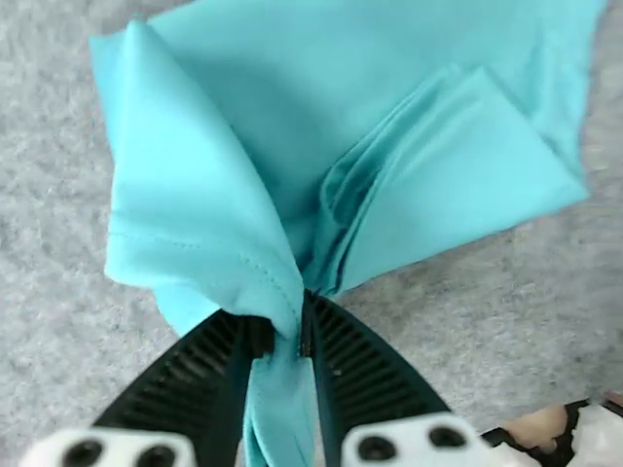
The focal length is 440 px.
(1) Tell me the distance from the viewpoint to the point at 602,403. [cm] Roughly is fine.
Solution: Around 24 centimeters.
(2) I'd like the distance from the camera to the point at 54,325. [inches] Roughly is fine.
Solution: I'd estimate 9 inches.
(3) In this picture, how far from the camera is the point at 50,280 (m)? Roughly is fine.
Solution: 0.23 meters.
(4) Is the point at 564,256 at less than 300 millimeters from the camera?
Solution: yes
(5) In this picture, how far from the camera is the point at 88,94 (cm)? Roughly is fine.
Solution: Estimated at 21 centimeters.
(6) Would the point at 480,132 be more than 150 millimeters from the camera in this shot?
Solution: yes
